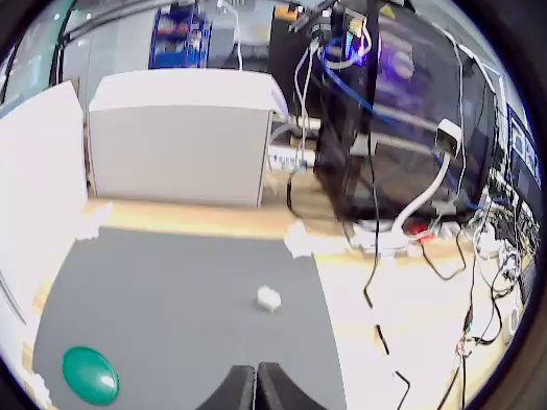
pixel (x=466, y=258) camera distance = 0.47 meters
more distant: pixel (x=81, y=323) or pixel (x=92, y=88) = Pixel (x=92, y=88)
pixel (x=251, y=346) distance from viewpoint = 0.29 meters
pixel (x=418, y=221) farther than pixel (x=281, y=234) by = 0.08 meters
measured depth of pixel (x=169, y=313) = 0.31 meters
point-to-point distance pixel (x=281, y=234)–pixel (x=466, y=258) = 0.43 meters
